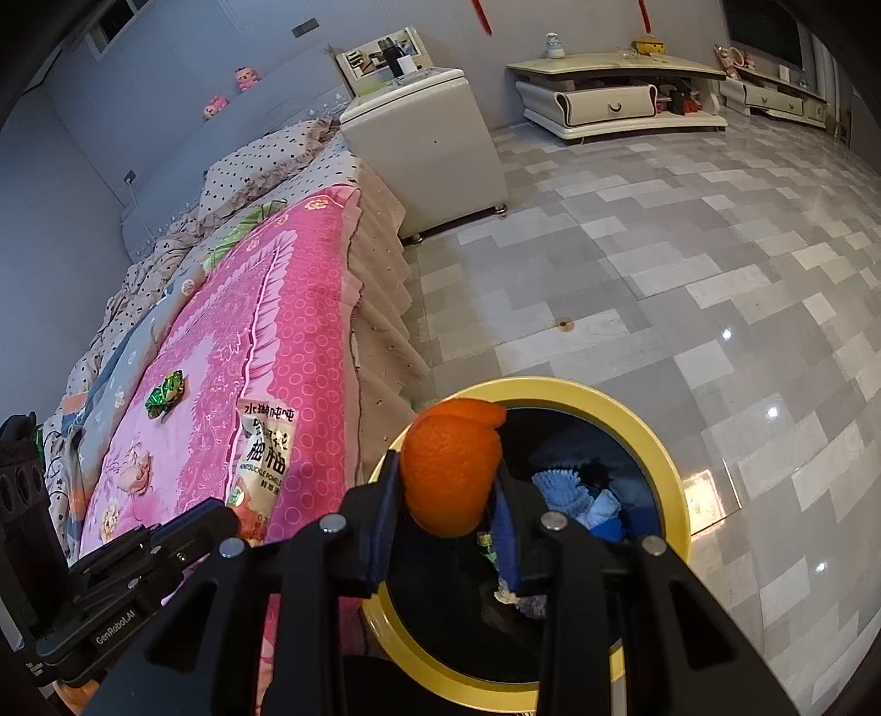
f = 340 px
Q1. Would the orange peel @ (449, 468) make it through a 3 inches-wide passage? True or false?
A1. True

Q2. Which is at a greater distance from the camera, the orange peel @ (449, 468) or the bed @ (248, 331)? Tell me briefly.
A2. The bed is further away.

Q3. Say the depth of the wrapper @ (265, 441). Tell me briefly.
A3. About 6.9 inches.

